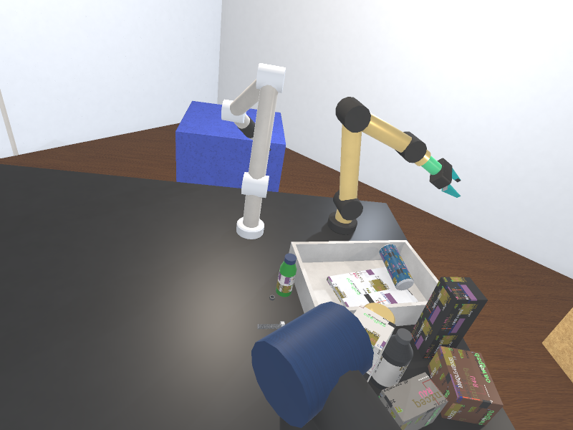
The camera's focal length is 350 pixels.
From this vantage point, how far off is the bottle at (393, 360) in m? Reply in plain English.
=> The distance from the camera to the bottle at (393, 360) is 0.700 m.
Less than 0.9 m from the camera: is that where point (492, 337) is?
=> Nope
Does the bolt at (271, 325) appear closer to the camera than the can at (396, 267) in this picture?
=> Yep
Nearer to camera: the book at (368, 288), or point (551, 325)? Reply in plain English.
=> Between the book at (368, 288) and point (551, 325), the one closer to the camera is the book at (368, 288).
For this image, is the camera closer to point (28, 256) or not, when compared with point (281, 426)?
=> Nope
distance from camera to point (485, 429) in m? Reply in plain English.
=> The estimated depth of point (485, 429) from the camera is 0.715 m.
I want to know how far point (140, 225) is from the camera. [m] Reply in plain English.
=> The distance from the camera to point (140, 225) is 1.089 m.
